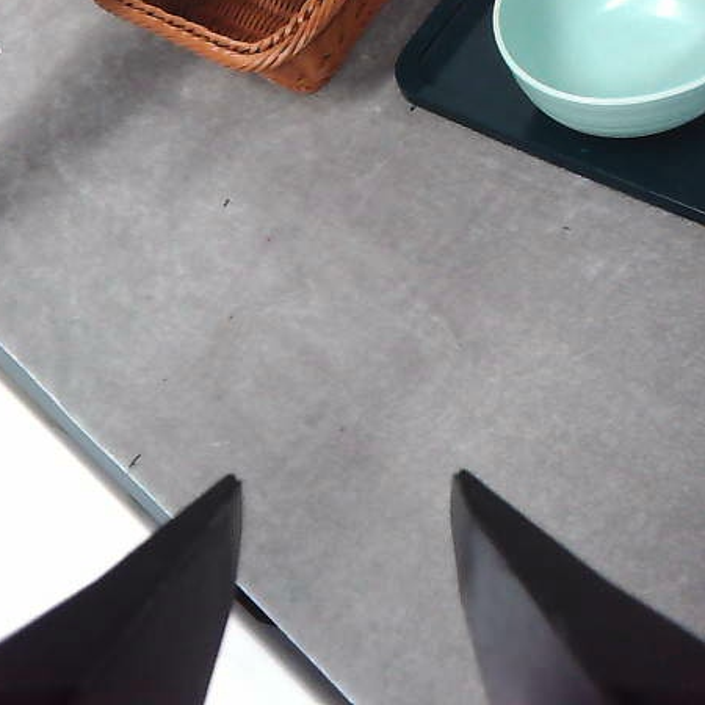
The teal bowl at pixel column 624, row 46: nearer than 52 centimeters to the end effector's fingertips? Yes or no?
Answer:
Yes
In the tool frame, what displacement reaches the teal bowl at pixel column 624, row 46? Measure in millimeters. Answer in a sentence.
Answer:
The gripper should go 141 millimeters to the right, 75 millimeters up and 280 millimeters forward.
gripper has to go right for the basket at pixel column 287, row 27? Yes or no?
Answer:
No
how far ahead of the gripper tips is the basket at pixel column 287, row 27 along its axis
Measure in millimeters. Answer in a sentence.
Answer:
Measured along the approach axis, the fingertips are short of the basket at pixel column 287, row 27 by 295 millimeters.
